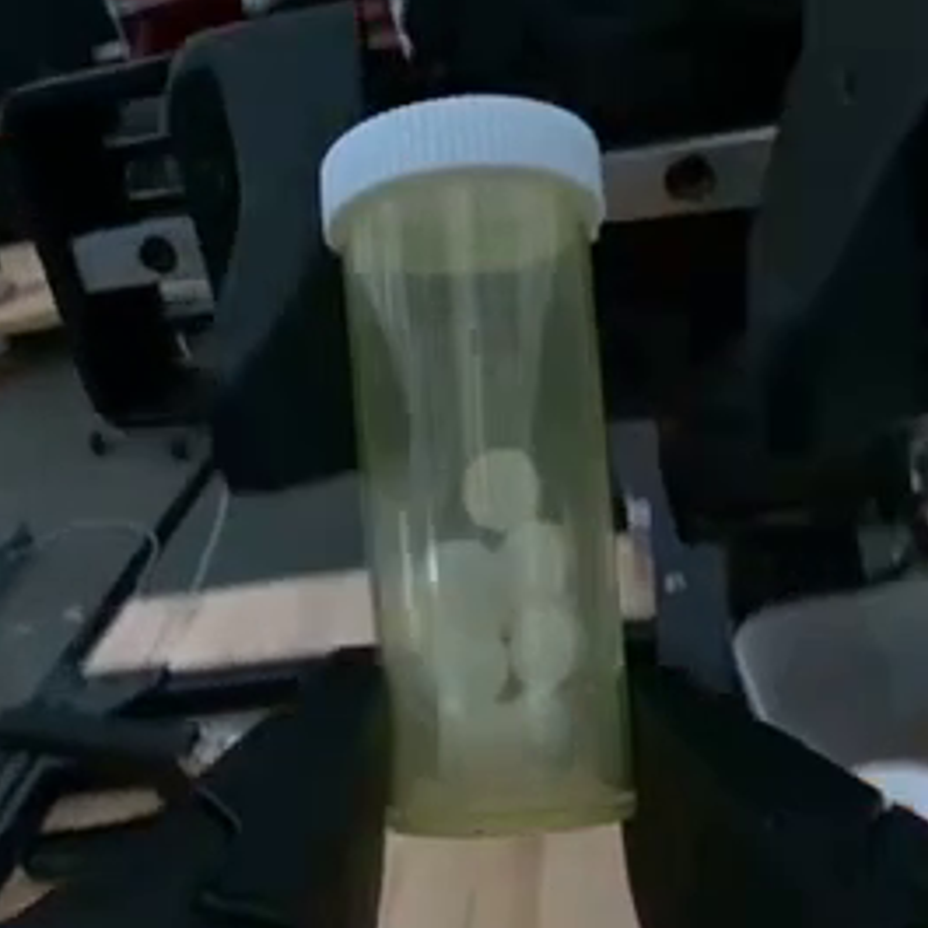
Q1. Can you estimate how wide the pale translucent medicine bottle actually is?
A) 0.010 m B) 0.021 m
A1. B

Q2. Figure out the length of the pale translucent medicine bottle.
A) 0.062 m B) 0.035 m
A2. A

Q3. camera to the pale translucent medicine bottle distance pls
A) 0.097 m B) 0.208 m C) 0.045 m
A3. A

